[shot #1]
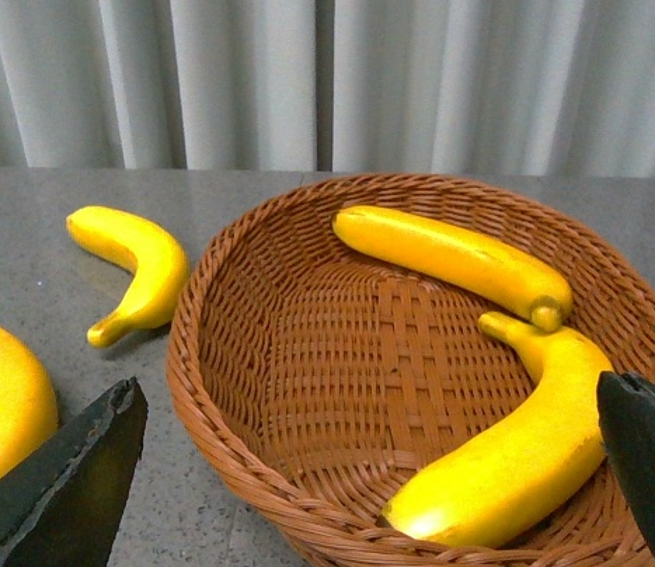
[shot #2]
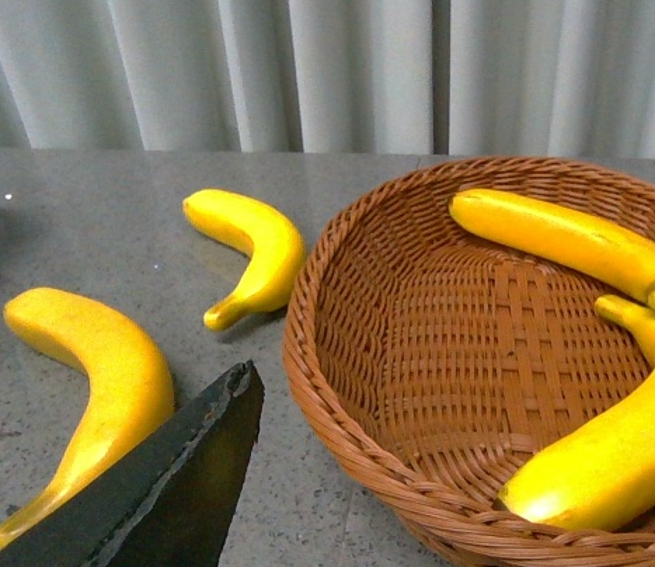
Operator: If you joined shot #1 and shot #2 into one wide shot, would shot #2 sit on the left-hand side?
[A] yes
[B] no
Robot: [A]
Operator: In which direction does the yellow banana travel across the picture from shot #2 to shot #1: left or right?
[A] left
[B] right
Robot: [A]
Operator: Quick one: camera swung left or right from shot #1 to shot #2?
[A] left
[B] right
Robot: [A]
